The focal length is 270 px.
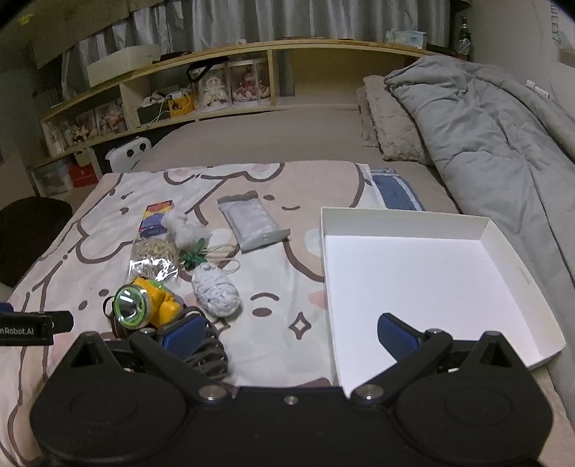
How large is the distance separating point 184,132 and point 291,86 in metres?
0.591

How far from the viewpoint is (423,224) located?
15.42 inches

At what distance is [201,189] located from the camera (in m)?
0.541

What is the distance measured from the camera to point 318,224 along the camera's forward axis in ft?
1.459

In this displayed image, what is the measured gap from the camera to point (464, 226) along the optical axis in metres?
0.393

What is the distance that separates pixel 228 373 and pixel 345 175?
1.426 feet

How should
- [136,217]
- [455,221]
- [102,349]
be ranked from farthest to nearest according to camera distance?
1. [136,217]
2. [455,221]
3. [102,349]

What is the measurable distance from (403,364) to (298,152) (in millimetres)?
707

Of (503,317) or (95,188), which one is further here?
(95,188)

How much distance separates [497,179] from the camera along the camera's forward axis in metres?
0.394

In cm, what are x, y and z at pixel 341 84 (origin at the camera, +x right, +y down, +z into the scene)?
(22.9, -80.0, 110.4)

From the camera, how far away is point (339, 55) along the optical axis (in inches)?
39.69

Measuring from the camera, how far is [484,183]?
40.9 cm

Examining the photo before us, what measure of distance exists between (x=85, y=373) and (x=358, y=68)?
1.392m

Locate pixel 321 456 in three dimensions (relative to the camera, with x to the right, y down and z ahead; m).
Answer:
(0.005, 0.037, 0.038)

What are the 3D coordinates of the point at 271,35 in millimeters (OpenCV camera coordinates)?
(-108, -1033, 982)

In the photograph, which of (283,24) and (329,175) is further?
(283,24)

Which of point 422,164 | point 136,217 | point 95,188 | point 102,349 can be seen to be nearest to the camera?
point 102,349

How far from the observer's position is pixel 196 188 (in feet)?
1.798

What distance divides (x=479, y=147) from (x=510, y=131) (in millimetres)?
116

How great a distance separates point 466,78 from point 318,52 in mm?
727

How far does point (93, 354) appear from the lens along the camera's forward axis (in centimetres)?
6.5

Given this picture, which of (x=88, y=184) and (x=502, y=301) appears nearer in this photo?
(x=502, y=301)
